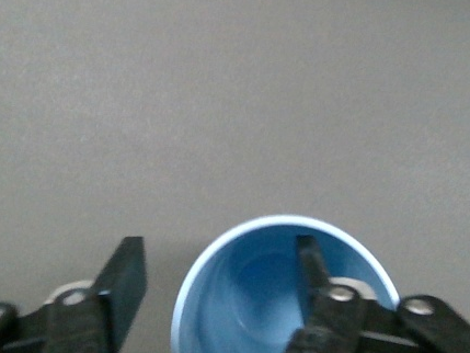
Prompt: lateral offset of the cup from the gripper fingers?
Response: 0.5 cm right.

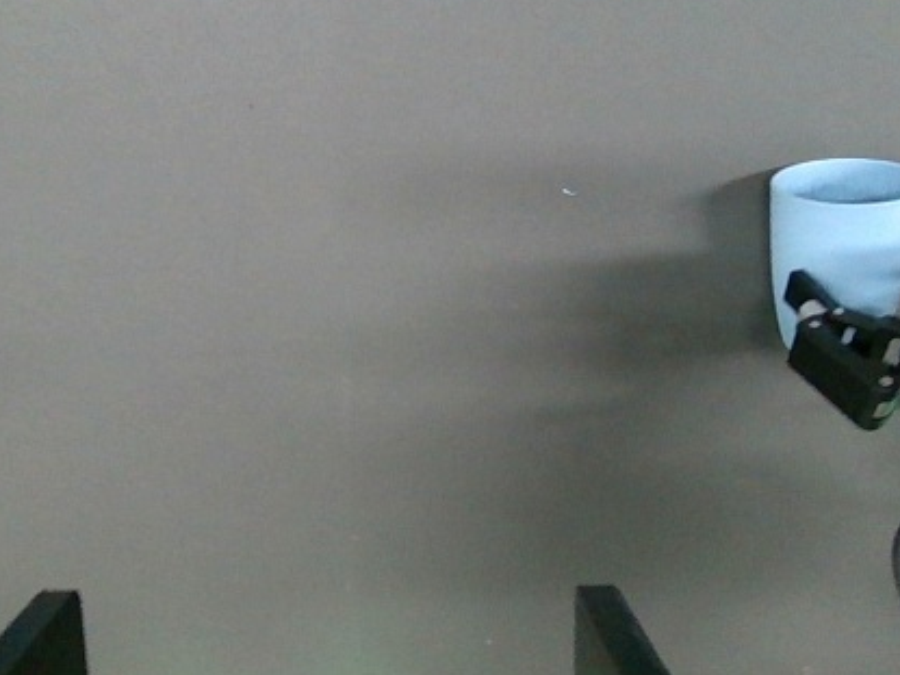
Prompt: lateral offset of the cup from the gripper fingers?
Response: 25.9 cm right.

